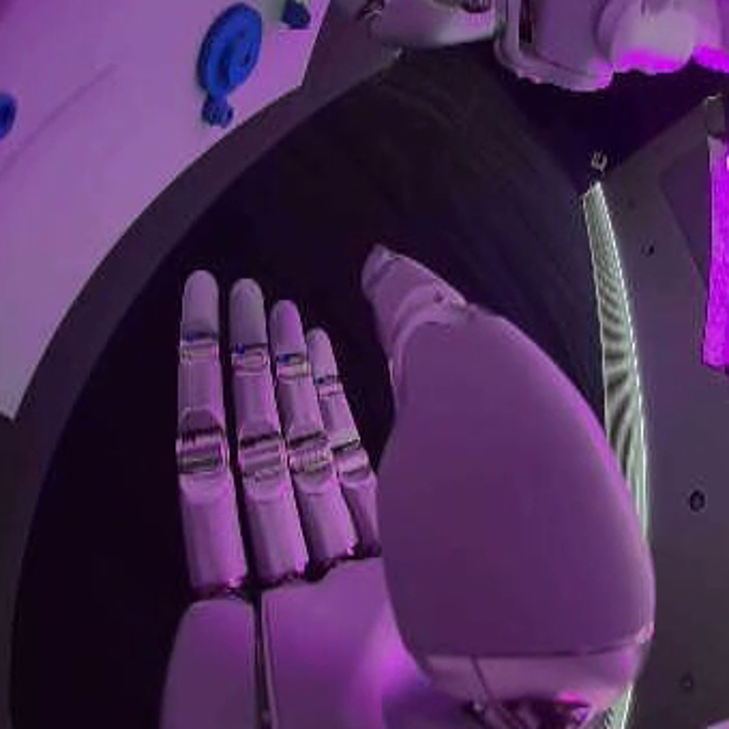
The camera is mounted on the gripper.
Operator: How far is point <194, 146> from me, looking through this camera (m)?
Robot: 0.210
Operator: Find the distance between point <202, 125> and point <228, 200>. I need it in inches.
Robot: 5.4
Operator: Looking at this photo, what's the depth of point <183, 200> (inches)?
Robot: 10.1
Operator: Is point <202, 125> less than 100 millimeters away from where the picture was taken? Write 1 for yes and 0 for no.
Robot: 0
